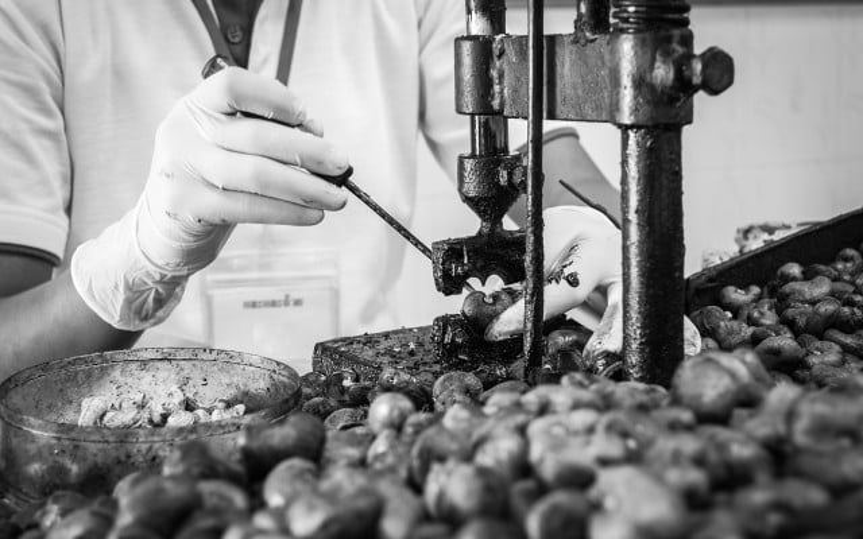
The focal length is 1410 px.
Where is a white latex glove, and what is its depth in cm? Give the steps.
Position in the image: (209, 194)
Edge pixels: (91, 307), (301, 105)
Apparent size = √((301 - 91)² + (307 - 105)²) = 291 px
Real size ≈ 20.1 cm
Depth = focal length · real size / apparent size = 1410 · 20.1 / 291 = 97.4 cm
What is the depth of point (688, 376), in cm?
63.3
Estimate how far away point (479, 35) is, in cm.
80.9
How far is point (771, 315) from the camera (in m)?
0.88
